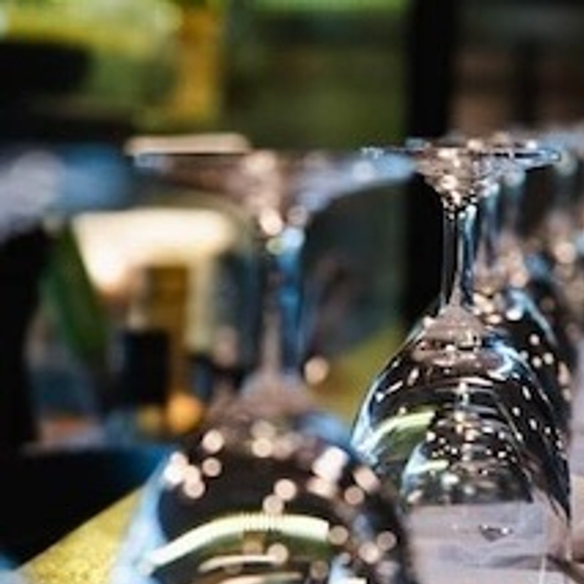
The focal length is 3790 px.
Point (x=207, y=531) or point (x=491, y=420): which one is nearer the camera?
a. point (x=491, y=420)
b. point (x=207, y=531)
b
Distance of the wine glass stem seen at (x=282, y=302) from the lens?
a. 14.4ft
b. 8.0ft
c. 4.5ft
d. 2.5ft
c
I'd like the distance from the camera to point (x=532, y=462).
a. 4.9ft
b. 9.0ft
c. 16.5ft
a
Compute the depth of point (x=536, y=422) in camera coordinates.
a. 5.0ft
b. 0.5ft
c. 2.3ft
d. 1.0ft
a
Give the 3D distance separating the wine glass stem seen at (x=282, y=302) and point (x=207, y=531).
a. 0.5ft
b. 0.3ft
a
Between point (x=532, y=462) and point (x=491, y=420), what's the distance?
a. 0.2ft
b. 0.1ft
b
